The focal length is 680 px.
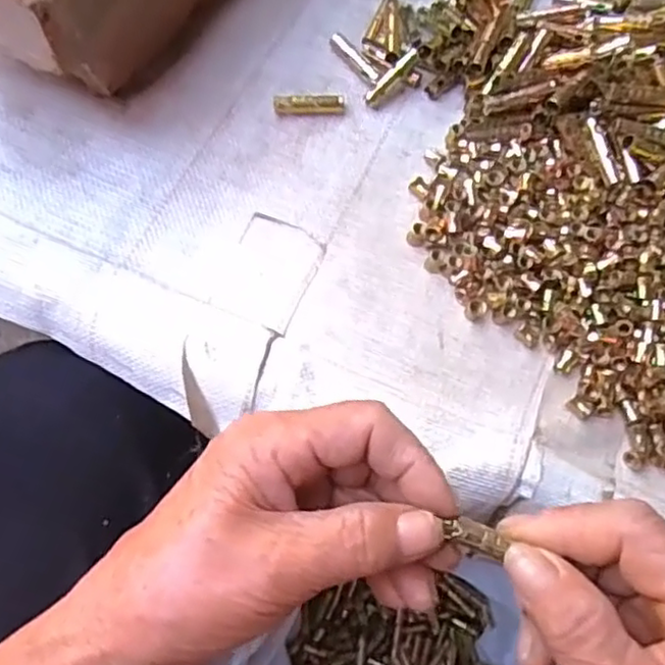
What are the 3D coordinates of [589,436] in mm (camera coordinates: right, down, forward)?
(123, 49, 323)

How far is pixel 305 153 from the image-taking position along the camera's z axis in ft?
1.24

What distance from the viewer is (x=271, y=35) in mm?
408

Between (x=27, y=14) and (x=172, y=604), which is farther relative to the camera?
(x=27, y=14)

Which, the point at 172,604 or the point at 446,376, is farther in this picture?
the point at 446,376

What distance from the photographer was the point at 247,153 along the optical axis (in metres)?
0.37

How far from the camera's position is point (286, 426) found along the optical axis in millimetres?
225

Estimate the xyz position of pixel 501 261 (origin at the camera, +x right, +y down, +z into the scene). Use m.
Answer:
(0.086, -0.036, 0.345)

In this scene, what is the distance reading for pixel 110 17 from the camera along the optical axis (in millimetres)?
332

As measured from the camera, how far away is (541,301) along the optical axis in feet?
1.12

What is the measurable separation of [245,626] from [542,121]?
1.006 ft

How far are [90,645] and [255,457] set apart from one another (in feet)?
0.26

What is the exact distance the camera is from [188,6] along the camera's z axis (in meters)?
0.40

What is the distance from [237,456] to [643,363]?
216mm

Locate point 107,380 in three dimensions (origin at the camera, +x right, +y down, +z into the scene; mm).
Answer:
(-115, 25, 345)

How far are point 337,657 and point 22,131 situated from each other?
0.48 meters

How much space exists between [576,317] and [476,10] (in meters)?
0.20

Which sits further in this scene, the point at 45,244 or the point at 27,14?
the point at 45,244

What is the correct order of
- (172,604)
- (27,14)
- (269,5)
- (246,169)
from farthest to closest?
(269,5) > (246,169) > (27,14) > (172,604)

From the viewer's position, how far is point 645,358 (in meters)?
0.33

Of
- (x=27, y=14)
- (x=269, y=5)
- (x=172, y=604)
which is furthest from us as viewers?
(x=269, y=5)

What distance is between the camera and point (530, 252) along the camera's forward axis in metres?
0.35

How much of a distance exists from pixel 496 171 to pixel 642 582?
0.24 metres
